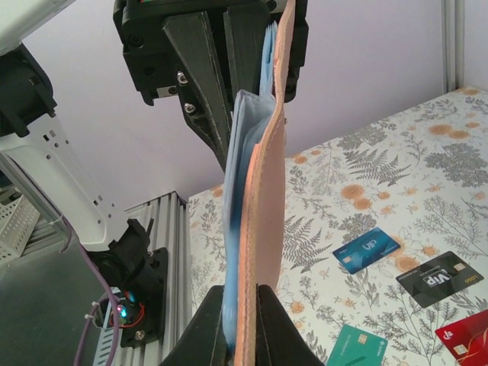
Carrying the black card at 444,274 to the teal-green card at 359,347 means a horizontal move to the left in the frame.
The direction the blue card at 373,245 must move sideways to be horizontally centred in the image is left.
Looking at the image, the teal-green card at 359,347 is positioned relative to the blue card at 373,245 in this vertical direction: down.
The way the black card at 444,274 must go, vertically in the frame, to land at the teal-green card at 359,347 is down.
